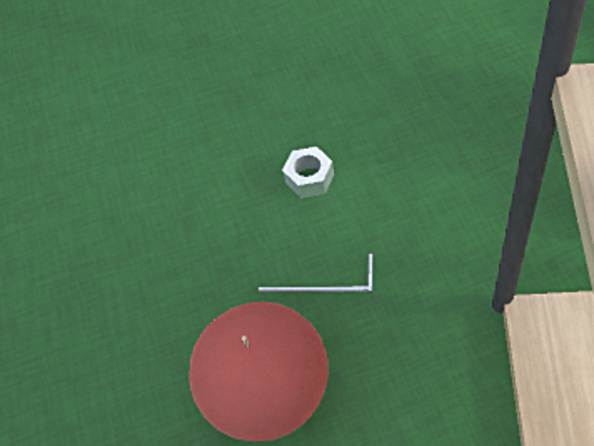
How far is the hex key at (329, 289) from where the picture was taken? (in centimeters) About 50.6 cm
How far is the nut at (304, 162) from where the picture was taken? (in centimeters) About 56.1 cm
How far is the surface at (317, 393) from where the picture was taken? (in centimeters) About 42.6 cm
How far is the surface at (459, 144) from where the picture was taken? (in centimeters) About 56.1 cm
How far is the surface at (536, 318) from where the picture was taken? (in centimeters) About 46.3 cm
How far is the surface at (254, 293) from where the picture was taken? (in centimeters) About 51.7 cm
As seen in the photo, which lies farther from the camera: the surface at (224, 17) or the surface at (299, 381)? The surface at (224, 17)
